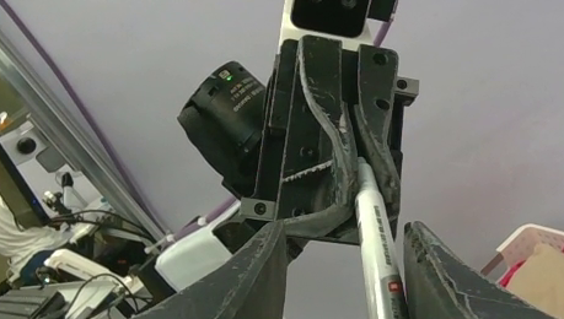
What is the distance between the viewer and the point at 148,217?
32.77 inches

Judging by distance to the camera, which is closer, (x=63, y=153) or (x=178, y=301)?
(x=178, y=301)

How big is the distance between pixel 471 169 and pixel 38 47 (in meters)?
0.64

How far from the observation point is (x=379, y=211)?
0.17 meters

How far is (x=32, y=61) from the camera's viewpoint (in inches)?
30.88

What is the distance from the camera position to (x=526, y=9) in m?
0.68

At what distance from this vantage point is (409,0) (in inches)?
27.14

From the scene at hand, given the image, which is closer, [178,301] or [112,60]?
[178,301]

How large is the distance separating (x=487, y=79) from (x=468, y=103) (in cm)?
4.2

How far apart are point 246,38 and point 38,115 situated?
31.3 cm

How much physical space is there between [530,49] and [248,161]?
52.3cm

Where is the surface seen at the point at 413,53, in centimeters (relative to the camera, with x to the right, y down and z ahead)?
(18.1, -14.6, 71.5)

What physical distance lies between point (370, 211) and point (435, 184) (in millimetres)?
648

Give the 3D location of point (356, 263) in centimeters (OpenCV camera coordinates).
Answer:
(12.1, 16.6, 83.6)

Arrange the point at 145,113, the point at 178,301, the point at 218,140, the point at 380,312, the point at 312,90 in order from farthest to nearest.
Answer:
the point at 145,113, the point at 218,140, the point at 312,90, the point at 380,312, the point at 178,301

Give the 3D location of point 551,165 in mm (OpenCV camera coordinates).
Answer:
(404, 8, 751)

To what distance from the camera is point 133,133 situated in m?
0.81

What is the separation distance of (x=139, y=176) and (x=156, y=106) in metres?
0.12

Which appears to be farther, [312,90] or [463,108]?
[463,108]

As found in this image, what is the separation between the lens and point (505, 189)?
2.534 ft

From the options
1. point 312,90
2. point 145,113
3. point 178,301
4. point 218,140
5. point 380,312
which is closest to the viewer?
point 178,301

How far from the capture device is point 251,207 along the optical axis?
260 mm

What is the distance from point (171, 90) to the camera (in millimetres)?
777
